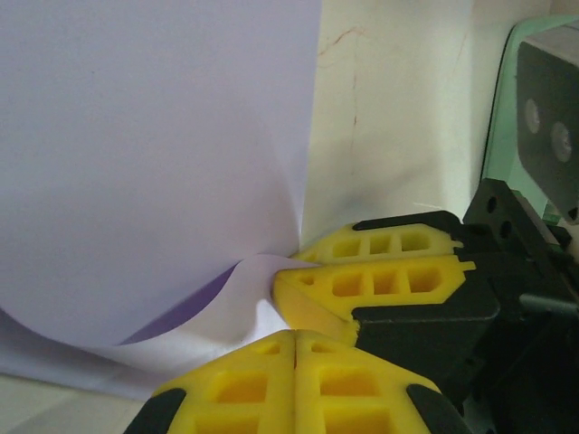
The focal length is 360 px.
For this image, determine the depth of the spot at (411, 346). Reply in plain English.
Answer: From where the picture was taken, the spot at (411, 346) is about 10.4 centimetres away.
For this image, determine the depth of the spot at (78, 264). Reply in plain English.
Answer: From where the picture was taken, the spot at (78, 264) is about 7.9 centimetres away.
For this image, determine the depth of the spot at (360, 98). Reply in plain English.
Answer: From where the picture was taken, the spot at (360, 98) is about 15.2 centimetres away.
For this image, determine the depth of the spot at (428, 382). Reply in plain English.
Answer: From where the picture was taken, the spot at (428, 382) is about 6.5 centimetres away.
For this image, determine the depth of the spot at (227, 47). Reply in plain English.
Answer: From where the picture was taken, the spot at (227, 47) is about 9.5 centimetres away.
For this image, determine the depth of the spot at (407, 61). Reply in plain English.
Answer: From where the picture was taken, the spot at (407, 61) is about 17.8 centimetres away.
